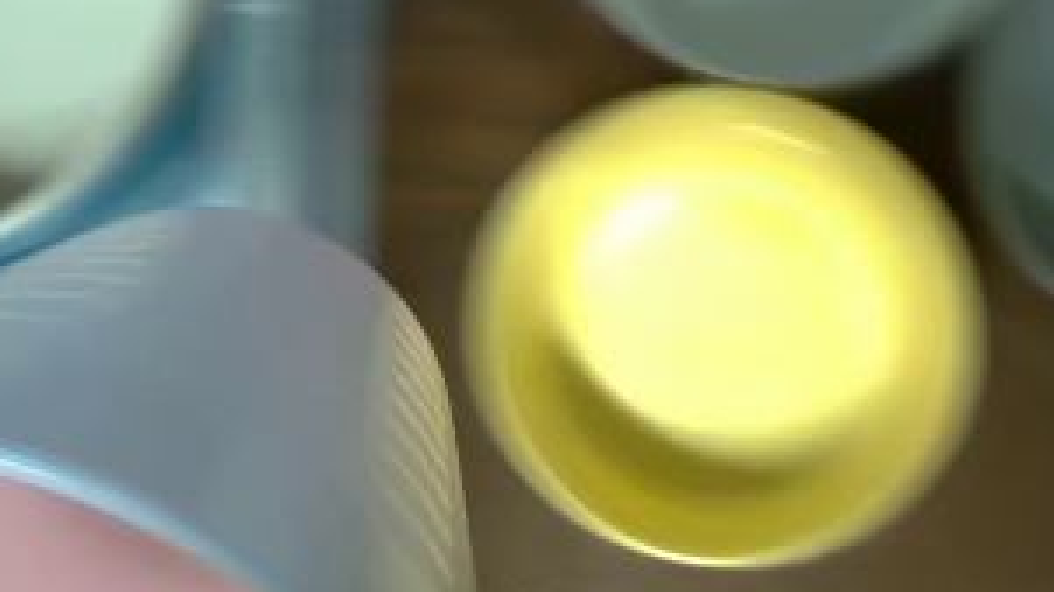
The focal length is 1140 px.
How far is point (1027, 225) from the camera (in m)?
0.309
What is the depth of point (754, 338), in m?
0.319
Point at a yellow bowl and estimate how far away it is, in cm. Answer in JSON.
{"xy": [723, 320], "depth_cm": 32.1}
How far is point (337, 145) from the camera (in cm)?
35.5
